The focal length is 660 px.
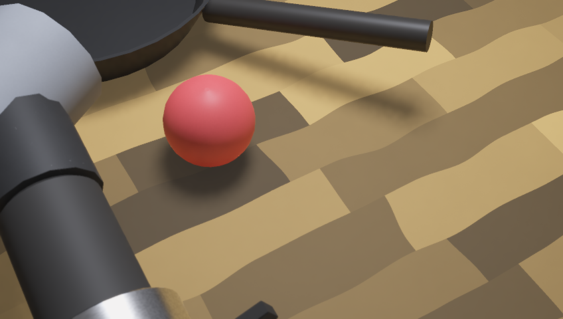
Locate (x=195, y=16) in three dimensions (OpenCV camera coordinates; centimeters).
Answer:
(-6.4, -10.6, 48.8)

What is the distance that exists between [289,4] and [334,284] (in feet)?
0.675

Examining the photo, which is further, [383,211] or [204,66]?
[204,66]

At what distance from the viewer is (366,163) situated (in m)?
0.468

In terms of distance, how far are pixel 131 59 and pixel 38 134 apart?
0.185m

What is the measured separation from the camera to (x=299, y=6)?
1.568 feet

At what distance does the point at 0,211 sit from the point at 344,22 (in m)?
0.267

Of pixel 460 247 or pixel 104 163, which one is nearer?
pixel 460 247

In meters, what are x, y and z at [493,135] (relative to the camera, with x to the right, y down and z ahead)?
(0.157, -0.017, 0.487)

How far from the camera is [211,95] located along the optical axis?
1.371ft

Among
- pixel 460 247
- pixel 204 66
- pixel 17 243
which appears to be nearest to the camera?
pixel 17 243

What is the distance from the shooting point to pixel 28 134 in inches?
11.87

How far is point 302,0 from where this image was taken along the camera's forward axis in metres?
0.570

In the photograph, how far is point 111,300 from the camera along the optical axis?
254 millimetres

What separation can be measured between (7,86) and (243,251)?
179 millimetres

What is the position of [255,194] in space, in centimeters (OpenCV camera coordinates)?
(-1.7, 2.4, 44.8)

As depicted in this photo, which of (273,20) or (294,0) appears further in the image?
(294,0)

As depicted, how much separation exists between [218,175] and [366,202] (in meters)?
0.103

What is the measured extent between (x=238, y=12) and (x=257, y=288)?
20.8 cm

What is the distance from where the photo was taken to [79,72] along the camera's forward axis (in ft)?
1.115

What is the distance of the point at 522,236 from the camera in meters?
0.436

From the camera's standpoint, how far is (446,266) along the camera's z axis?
1.379 feet

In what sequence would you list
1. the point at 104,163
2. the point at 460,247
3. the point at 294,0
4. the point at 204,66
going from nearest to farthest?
the point at 460,247
the point at 104,163
the point at 204,66
the point at 294,0
